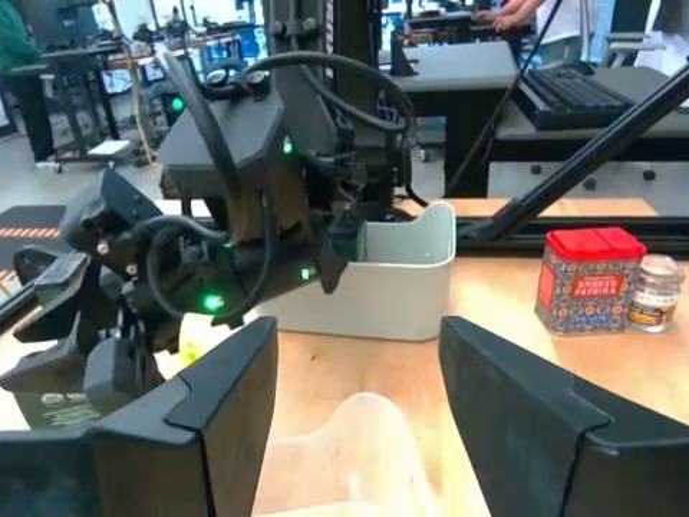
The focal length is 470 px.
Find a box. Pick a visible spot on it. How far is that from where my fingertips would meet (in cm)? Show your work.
Where the fingertips would meet: pixel (356, 344), depth ≈ 11.0 cm
Box: pixel (592, 257), depth ≈ 36.8 cm
Ahead = object depth - fingertip depth = 36.8 - 11.0 = 25.8 cm
Right of the fingertips ≈ 21.1 cm
Down from the fingertips ≈ -2.3 cm
Total distance = sqrt(ahead^2 + right^2 + down^2) = sqrt(25.8^2 + 21.1^2 + (-2.3)^2) = 33.4 cm
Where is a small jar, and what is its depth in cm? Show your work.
Pixel: (659, 282)
Edges: (647, 332), (666, 255)
Span in the image = sqrt((666 - 647)^2 + (332 - 255)^2) = 79 px
Physical span ≈ 6.6 cm
Depth = focal length * physical span / span in the image = 470 * 6.6 / 79 = 39.3 cm
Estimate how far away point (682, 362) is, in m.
0.360
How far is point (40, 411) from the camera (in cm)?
30.0
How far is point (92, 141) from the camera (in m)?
4.385
